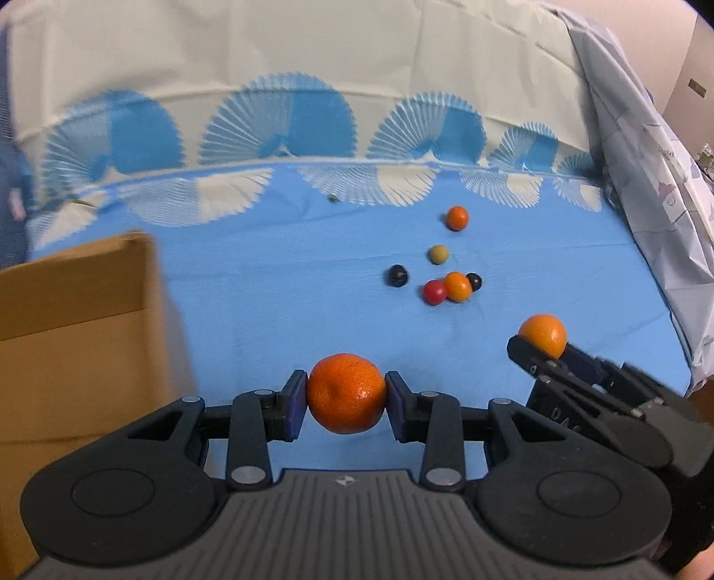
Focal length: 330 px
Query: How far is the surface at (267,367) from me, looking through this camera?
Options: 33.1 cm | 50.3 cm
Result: 33.1 cm
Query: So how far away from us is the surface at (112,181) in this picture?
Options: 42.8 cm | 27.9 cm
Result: 42.8 cm
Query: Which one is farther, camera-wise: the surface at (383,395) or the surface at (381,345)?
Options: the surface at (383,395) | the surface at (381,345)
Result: the surface at (381,345)
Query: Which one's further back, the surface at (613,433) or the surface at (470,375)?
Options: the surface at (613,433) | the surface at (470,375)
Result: the surface at (470,375)
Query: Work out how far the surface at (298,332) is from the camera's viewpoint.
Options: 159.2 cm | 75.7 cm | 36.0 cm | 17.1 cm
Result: 36.0 cm
